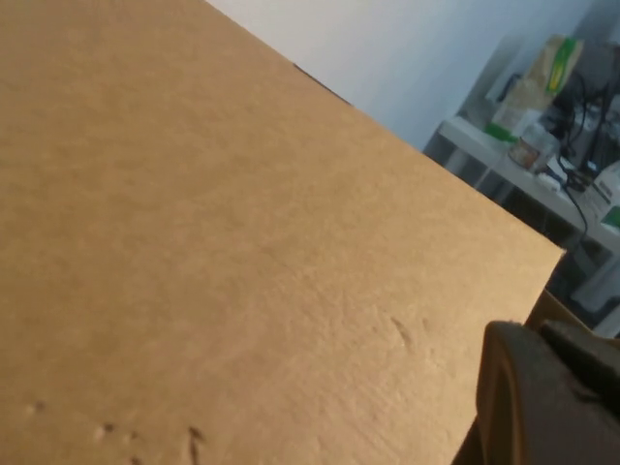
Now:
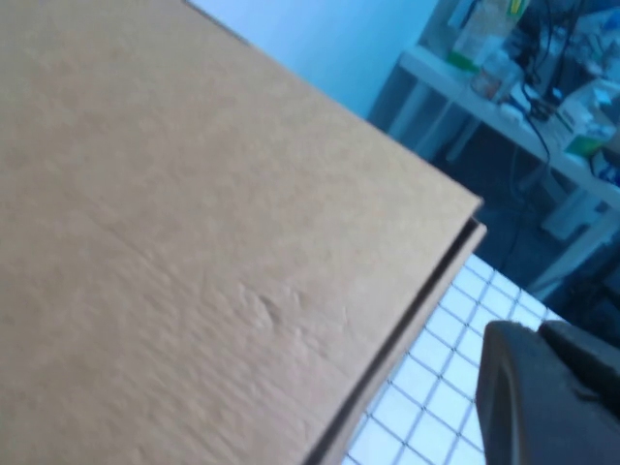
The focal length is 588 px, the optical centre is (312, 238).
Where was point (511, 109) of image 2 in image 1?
[548, 179]
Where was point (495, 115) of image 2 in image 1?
[532, 184]
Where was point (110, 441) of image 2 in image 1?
[293, 425]
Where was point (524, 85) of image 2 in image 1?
[560, 157]
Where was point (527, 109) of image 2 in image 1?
[564, 180]
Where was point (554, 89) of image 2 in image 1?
[589, 162]
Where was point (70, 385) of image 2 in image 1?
[255, 376]
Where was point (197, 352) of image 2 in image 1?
[348, 359]
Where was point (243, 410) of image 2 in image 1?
[392, 412]
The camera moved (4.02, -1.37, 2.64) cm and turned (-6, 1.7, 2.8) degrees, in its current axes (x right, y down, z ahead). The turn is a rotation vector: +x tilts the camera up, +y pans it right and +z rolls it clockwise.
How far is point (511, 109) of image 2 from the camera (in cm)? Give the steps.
Same point in image 1: (548, 179)
Lens distortion: small
With the camera's turn undone = (548, 179) rotated by (6, -1.7, -2.8) degrees = (527, 106)
Shift in x = 527 - 511 = 16 px
Pixels from centre = 527 - 312 = 215 px
Depth = (focal length * move right - pixels from centre * move ahead) / shift = (588 * 4.02 - 215 * 2.64) / 16 = (2363.76 - 567.6) / 16 = 1796.16 / 16 = 112.3 cm
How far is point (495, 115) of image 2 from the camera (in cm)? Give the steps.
Same point in image 1: (532, 184)
Lens distortion: small
With the camera's turn undone = (532, 184) rotated by (6, -1.7, -2.8) degrees = (511, 112)
Shift in x = 511 - 495 = 16 px
Pixels from centre = 511 - 312 = 199 px
Depth = (focal length * move right - pixels from centre * move ahead) / shift = (588 * 4.02 - 199 * 2.64) / 16 = (2363.76 - 525.36) / 16 = 1838.4 / 16 = 114.9 cm
